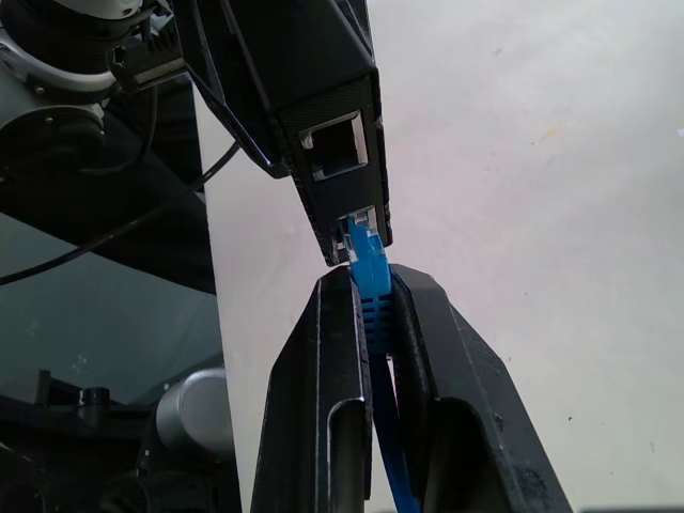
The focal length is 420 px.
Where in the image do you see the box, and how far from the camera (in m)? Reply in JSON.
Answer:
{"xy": [332, 119], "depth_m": 0.082}

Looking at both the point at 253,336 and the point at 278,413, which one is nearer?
the point at 278,413

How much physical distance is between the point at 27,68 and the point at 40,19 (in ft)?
0.080

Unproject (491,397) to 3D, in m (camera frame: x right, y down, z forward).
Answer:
(0.022, 0.020, 0.060)

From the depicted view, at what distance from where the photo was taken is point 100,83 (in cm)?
21.5

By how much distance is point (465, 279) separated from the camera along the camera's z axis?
0.227 metres

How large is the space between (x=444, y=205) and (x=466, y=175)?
0.076 feet

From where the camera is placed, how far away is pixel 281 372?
0.218 feet

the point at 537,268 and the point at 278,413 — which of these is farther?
the point at 537,268

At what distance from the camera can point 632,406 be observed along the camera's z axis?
16.9cm

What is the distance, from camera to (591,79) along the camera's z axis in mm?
241

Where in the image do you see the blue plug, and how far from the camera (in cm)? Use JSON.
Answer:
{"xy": [369, 266], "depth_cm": 8.5}

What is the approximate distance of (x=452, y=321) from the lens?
0.072 meters

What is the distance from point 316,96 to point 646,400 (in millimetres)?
180

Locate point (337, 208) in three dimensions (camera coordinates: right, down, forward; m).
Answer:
(0.000, -0.011, 0.096)

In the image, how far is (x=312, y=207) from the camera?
0.311 ft

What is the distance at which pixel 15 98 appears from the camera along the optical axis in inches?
7.94

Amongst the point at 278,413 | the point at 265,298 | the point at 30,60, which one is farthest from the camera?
the point at 265,298
